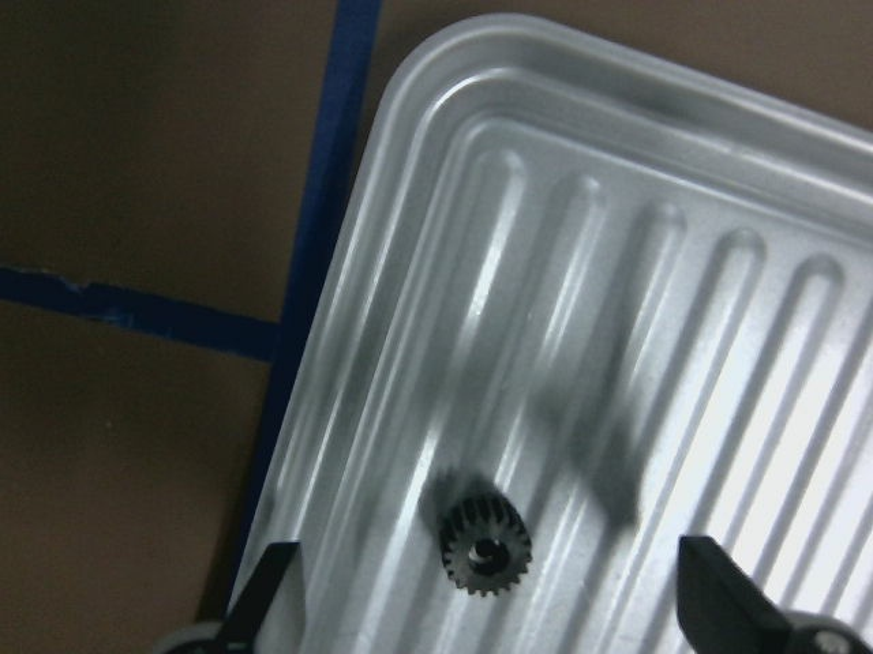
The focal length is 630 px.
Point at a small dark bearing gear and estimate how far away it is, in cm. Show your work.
Pixel: (483, 534)
Edge pixels: (469, 499), (499, 588)
Size in pixels = √((499 - 469)² + (588 - 499)²) = 94 px
Actual size ≈ 2.2 cm
Distance = focal length × actual size / size in pixels = 630 × 2.2 / 94 = 14.7 cm
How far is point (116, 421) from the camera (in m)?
0.158
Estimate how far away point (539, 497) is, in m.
0.160
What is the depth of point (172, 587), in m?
0.165
